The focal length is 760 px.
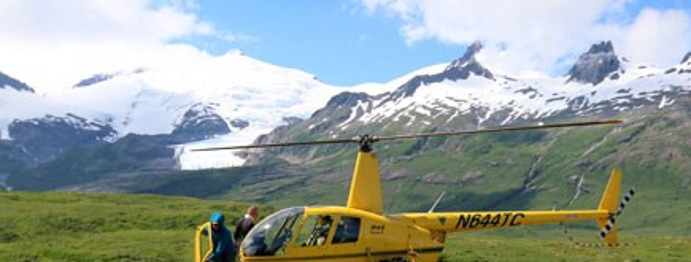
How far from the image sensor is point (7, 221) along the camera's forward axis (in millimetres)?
78689

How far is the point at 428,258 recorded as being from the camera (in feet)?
102

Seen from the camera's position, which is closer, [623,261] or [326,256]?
[326,256]

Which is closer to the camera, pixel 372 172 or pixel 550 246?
pixel 372 172

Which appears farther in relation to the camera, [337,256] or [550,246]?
[550,246]

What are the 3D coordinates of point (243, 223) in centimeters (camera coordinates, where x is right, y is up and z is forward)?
(-393, -359, 2960)

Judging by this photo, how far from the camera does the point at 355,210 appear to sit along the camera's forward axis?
29.7 metres

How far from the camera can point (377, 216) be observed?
97.7 ft

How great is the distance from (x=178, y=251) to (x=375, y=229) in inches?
1094

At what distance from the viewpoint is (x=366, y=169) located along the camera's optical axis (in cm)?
3008

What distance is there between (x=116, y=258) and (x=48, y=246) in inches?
205

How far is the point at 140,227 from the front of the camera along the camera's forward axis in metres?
77.4

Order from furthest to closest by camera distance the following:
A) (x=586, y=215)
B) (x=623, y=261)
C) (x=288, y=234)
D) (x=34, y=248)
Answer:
(x=623, y=261) > (x=34, y=248) > (x=586, y=215) > (x=288, y=234)

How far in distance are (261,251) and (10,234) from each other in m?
55.7

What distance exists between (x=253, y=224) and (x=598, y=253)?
48811 millimetres

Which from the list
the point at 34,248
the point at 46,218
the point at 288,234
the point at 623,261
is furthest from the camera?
the point at 46,218

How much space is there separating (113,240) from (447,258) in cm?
2485

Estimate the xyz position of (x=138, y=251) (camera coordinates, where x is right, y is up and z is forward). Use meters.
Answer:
(-13.98, -8.23, 52.14)

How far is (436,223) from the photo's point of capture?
31.7m

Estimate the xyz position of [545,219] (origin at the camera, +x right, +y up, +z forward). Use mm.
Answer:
(9183, -4088, 34077)

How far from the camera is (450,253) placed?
188ft

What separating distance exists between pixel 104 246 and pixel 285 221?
97.2 ft

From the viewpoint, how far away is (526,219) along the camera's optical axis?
33916mm
